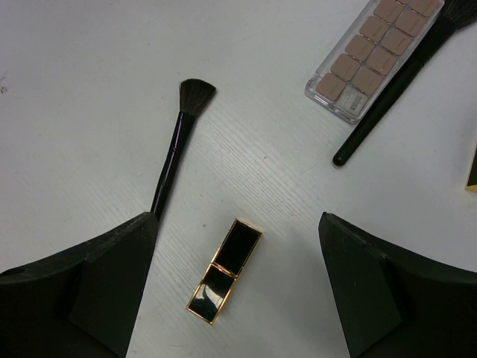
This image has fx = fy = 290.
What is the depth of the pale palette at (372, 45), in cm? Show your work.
Actual size ≈ 5.3 cm
Endpoints: (350, 28), (400, 67)
Size in the image = √((400 − 350)² + (67 − 28)²) = 63 px
Distance from the camera = focal length × actual size ÷ size in the image = 290 × 5.3 ÷ 63 = 24.4 cm
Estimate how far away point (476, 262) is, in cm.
21.5
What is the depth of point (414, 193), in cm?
22.7
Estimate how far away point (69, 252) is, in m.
0.09
